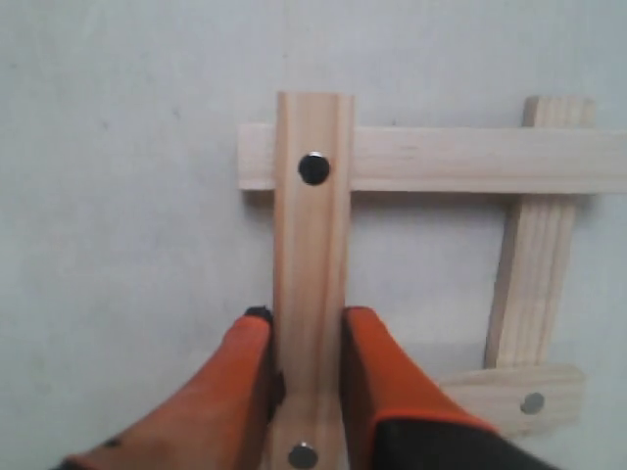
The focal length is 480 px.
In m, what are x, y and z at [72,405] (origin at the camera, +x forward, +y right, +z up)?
(0.143, -0.070, -0.056)

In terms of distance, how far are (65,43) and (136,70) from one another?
0.018 meters

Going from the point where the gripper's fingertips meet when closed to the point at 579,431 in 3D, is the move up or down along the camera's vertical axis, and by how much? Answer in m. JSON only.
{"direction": "down", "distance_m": 0.044}

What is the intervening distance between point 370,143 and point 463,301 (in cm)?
6.6

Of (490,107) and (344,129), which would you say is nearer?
(344,129)

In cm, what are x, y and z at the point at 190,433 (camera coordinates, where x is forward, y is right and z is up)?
(6.6, -1.6, -3.0)

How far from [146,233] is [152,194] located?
11 millimetres

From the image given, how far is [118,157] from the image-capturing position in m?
0.130

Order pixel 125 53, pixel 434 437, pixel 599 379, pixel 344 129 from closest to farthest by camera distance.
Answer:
pixel 434 437, pixel 344 129, pixel 125 53, pixel 599 379

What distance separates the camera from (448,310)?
6.01 inches

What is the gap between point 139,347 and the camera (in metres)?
0.142

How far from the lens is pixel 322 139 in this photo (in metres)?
0.105

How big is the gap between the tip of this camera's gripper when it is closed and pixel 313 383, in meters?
0.023

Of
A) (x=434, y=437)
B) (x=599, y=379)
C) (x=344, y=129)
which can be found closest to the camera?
(x=434, y=437)

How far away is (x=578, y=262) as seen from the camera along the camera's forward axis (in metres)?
0.155

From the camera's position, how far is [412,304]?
0.150 metres

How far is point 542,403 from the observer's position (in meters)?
0.148

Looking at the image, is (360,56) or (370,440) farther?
(360,56)

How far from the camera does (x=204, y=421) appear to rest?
0.227 feet

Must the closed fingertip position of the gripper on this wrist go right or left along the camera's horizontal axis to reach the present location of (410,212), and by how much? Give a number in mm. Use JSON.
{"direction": "right", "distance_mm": 30}

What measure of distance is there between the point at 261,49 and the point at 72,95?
0.050m

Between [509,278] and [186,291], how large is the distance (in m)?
0.097

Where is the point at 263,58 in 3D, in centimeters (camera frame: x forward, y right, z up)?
(13.0, -1.3, 4.2)

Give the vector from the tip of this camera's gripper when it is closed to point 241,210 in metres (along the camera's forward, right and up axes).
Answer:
(0.017, -0.020, 0.033)

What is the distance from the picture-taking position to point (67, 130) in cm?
12.7

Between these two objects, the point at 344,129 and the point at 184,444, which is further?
the point at 344,129
